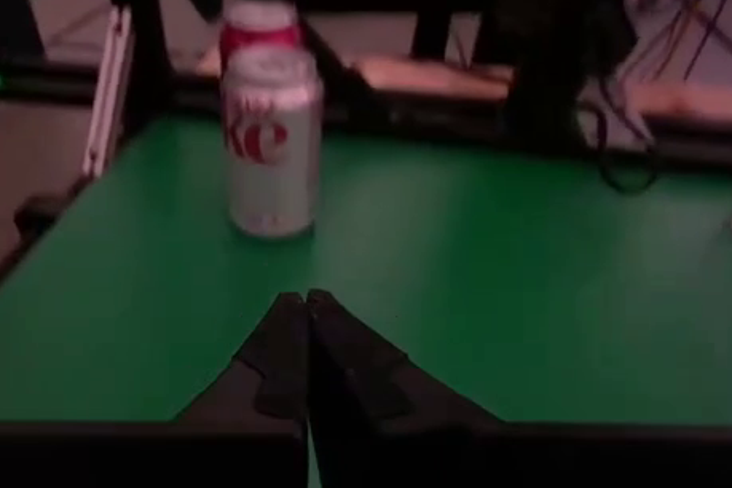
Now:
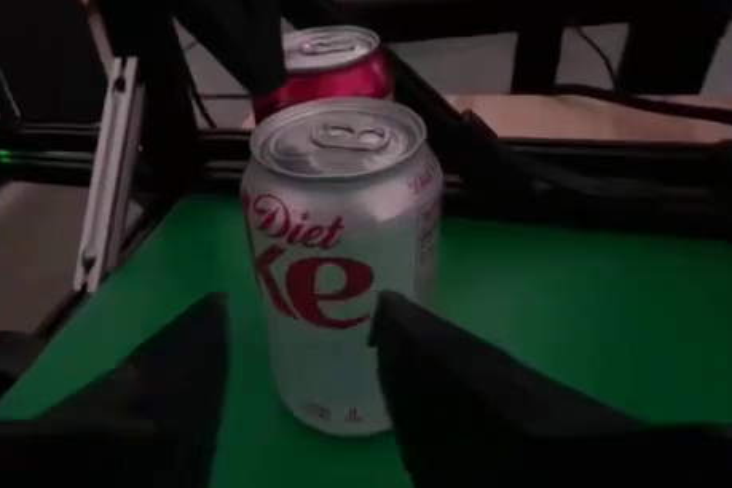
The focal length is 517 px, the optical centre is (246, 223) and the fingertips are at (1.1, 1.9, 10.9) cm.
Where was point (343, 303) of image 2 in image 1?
[272, 150]
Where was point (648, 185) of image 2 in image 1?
[454, 118]
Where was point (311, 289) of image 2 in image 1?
[257, 141]
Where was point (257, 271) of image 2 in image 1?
[228, 136]
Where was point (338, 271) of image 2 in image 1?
[271, 131]
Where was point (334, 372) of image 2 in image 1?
[266, 192]
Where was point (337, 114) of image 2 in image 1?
[271, 53]
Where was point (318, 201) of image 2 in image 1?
[262, 93]
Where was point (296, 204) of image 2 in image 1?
[251, 94]
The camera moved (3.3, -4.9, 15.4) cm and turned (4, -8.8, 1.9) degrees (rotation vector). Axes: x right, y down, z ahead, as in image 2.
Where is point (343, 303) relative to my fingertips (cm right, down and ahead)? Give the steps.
Match in image 1: (272, 150)
Lens distortion: small
Without the rotation = (272, 150) rotated by (-4, 8.8, -1.9) degrees = (350, 183)
Disparity in y = 183 - 303 = -120 px
Pixels from centre = 183 - 223 = -40 px
Depth = (focal length * move down - pixels from centre * move ahead) / disparity = (517 * (-4.9) - (-40) * 15.4) / (-120) = (-2533.3 - (-616)) / (-120) = -1917.3 / (-120) = 16.0 cm
Right of the camera = (x - centre x) * depth / focal length = (343 - 246) * 16.0 / 517 = 3.0 cm
Down from the camera = (y - centre y) * depth / focal length = (303 - 223) * 16.0 / 517 = 2.5 cm
From the fingertips = (right, down, depth) - fingertips = (3.0, 2.5, 16.0) - (1.1, 1.9, 10.9) = (1.9, 0.6, 5.1) cm
Between the fingers? no
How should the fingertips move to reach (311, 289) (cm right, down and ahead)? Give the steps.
Match in image 1: (257, 141)
Lens distortion: small
Without the rotation = (257, 141) rotated by (-4, 8.8, -1.9) degrees = (335, 175)
Disparity in y = 175 - 289 = -114 px
Pixels from centre = 175 - 223 = -48 px
Depth = (focal length * move down - pixels from centre * move ahead) / disparity = (517 * (-4.9) - (-48) * 15.4) / (-114) = (-2533.3 - (-739.2)) / (-114) = -1794.1 / (-114) = 15.7 cm
Right of the camera = (x - centre x) * depth / focal length = (311 - 246) * 15.7 / 517 = 2.0 cm
Down from the camera = (y - centre y) * depth / focal length = (289 - 223) * 15.7 / 517 = 2.0 cm
From the fingertips = (right, down, depth) - fingertips = (2.0, 2.0, 15.7) - (1.1, 1.9, 10.9) = (0.9, 0.1, 4.8) cm
Between the fingers? no
